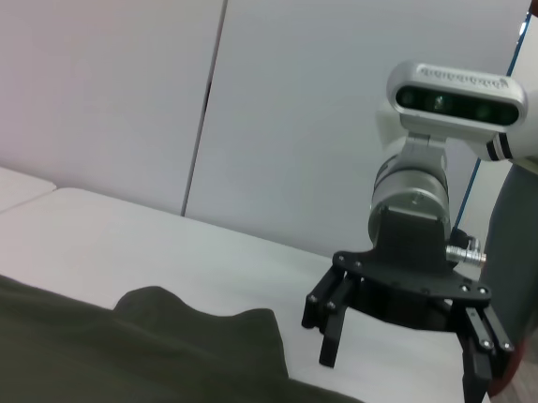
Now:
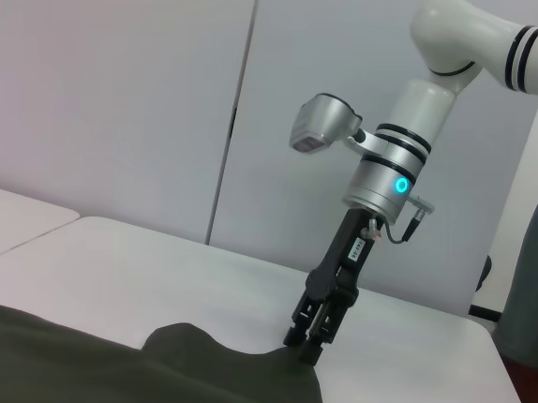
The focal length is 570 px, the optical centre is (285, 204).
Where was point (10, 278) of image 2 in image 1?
out of view
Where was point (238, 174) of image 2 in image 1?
[213, 148]
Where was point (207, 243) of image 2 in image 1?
[183, 214]
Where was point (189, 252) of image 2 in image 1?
[164, 223]
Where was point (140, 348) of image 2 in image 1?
[112, 308]
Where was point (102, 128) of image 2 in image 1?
[78, 101]
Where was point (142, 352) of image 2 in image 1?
[113, 312]
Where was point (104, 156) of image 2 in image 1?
[80, 129]
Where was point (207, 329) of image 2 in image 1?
[178, 293]
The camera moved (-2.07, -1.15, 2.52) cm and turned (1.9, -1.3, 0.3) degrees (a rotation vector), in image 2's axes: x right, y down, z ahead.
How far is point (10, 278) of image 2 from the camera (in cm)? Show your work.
In image 1: out of view, so can't triangulate
Depth ≈ 59.5 cm
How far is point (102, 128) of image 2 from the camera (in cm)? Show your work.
In image 1: (78, 101)
Lens distortion: small
Corrected for the turn = (78, 101) rotated by (-1.9, 1.3, -0.3) degrees = (93, 122)
Shift in x = 93 - 102 = -9 px, too small to triangulate
Depth ≈ 81.9 cm
